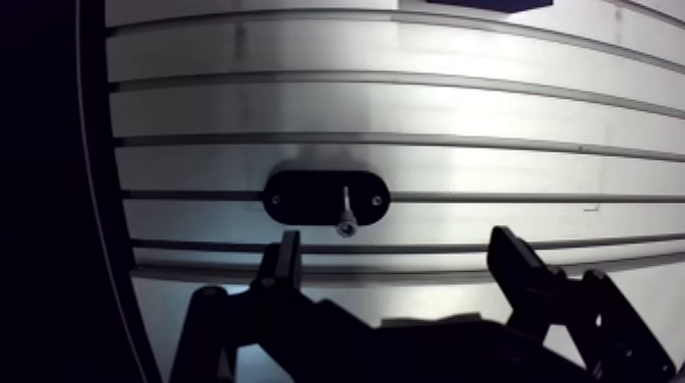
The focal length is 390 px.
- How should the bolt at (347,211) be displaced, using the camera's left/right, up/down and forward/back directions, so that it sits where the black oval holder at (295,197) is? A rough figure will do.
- Left: 4 centimeters, up: 1 centimeter and forward: 3 centimeters.
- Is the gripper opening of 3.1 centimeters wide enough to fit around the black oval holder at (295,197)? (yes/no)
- No.
